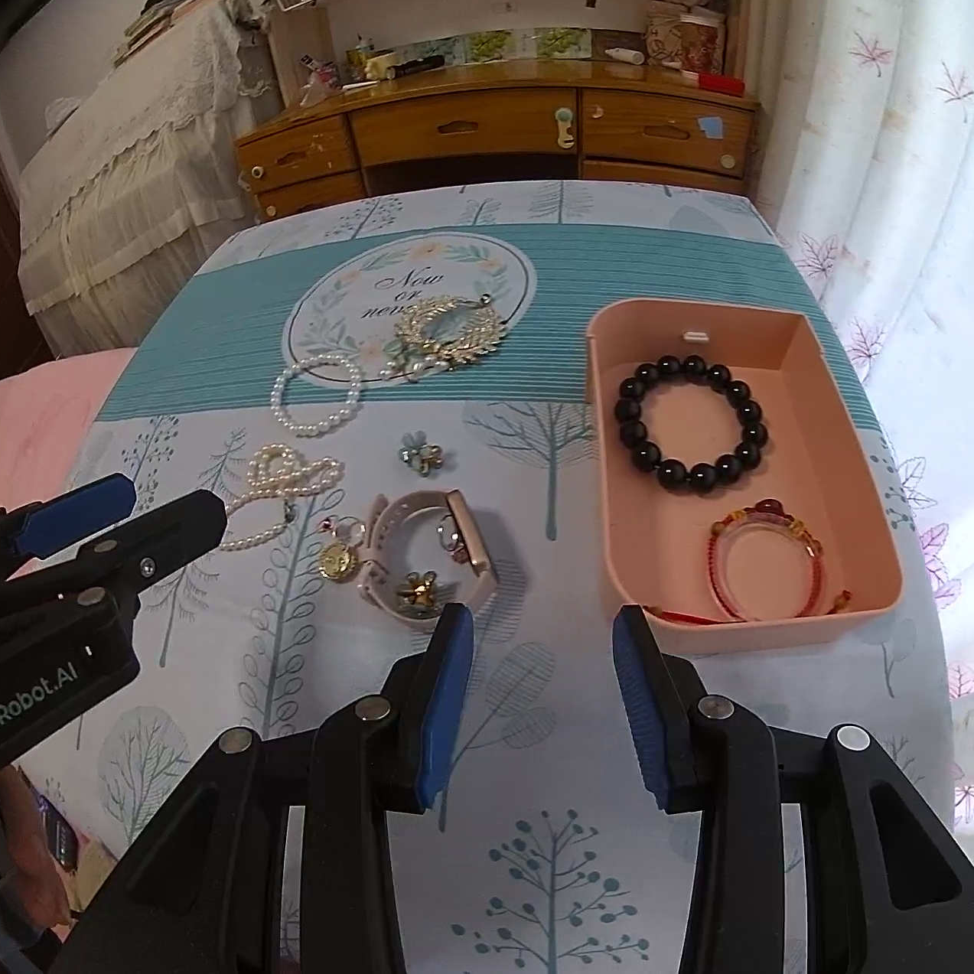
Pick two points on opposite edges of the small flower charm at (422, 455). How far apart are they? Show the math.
Physical size ≈ 2.5 cm
Edges: (403, 436), (437, 469)
Size in the image = √((437 − 403)² + (469 − 436)²) = 47 px
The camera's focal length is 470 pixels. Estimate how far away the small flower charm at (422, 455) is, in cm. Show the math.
Distance from the camera = focal length × physical size ÷ size in the image = 470 × 2.5 ÷ 47 = 25.0 cm
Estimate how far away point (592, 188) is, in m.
0.42
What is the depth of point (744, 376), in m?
0.27
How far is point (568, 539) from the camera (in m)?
0.22
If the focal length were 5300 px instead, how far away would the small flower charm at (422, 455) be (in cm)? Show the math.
Distance from the camera = focal length × physical size ÷ size in the image = 5300 × 2.5 ÷ 47 = 281.9 cm
